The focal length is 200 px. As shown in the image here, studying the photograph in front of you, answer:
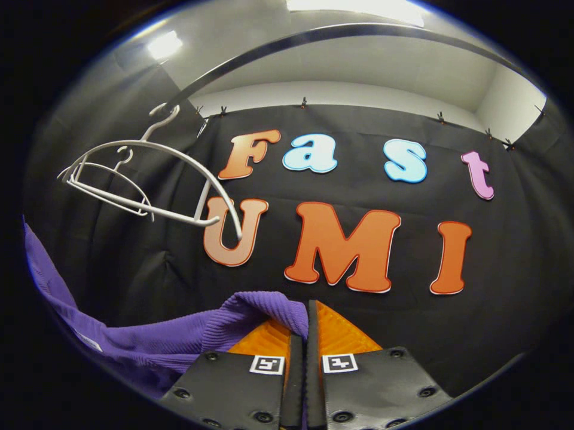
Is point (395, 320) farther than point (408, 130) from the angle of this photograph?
No

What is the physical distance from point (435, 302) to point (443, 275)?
106 mm

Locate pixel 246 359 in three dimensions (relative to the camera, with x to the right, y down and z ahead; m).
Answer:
(-0.020, 0.073, 0.062)

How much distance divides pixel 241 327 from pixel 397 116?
105.9 cm

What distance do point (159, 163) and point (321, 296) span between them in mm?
1038

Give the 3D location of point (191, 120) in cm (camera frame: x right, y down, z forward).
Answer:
(-61.1, -67.3, 96.9)

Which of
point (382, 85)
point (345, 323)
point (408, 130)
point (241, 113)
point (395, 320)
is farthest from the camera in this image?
point (382, 85)

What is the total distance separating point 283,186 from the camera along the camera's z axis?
75.9cm

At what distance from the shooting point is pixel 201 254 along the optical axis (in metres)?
0.848

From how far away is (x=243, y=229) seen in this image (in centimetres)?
75.7

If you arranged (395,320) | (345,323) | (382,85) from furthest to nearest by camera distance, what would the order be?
1. (382,85)
2. (395,320)
3. (345,323)

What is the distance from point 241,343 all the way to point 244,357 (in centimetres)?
2.0

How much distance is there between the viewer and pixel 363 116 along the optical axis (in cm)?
77.9

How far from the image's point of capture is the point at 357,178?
669 millimetres

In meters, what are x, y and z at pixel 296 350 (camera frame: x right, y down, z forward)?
(0.003, 0.078, 0.075)

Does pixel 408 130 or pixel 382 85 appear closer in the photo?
pixel 408 130

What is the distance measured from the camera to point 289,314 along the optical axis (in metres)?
0.103

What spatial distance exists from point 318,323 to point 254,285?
0.633 meters

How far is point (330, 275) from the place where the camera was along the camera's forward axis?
0.580 metres

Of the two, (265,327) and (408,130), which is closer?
(265,327)

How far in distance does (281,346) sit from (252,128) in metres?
1.105

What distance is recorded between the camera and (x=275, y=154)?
83.9 centimetres

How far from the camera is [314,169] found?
0.741 m
